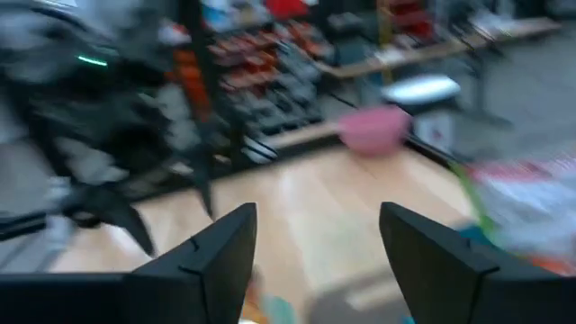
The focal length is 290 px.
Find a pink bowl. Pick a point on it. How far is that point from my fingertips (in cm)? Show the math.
Where the fingertips would meet: at (317, 213), depth ~ 10.9 cm
Pink bowl: at (364, 136), depth ~ 59.6 cm
Forward = object depth - fingertip depth = 59.6 - 10.9 = 48.7 cm
Right of the fingertips ~ 14.4 cm
Down from the fingertips ~ -7.4 cm
Straight-line distance = sqrt(forward**2 + right**2 + down**2) = sqrt(48.7**2 + 14.4**2 + (-7.4)**2) = 51.3 cm
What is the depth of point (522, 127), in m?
2.405
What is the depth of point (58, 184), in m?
0.605
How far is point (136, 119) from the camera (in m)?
0.284
